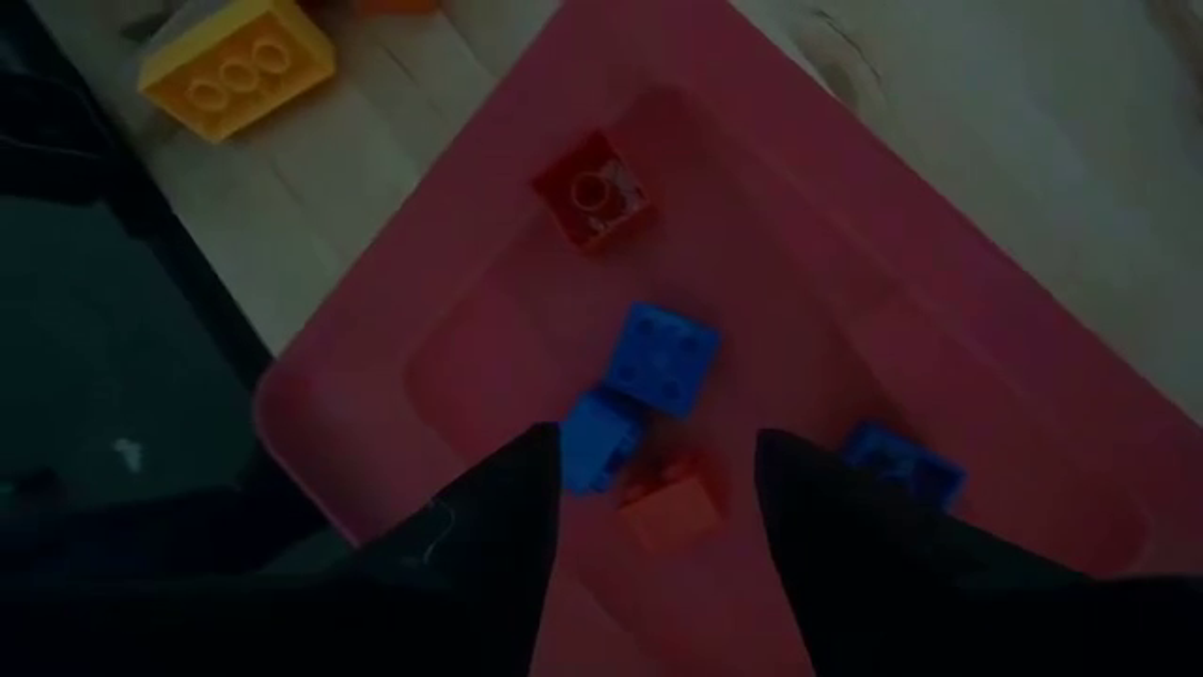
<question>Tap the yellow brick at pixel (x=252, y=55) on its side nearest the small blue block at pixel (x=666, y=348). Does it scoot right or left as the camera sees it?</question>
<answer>Left</answer>
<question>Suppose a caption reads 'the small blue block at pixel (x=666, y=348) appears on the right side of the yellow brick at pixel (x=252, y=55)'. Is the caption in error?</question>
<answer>No</answer>
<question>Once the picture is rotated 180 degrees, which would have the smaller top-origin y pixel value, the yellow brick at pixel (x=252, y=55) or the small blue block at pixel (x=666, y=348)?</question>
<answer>The small blue block</answer>
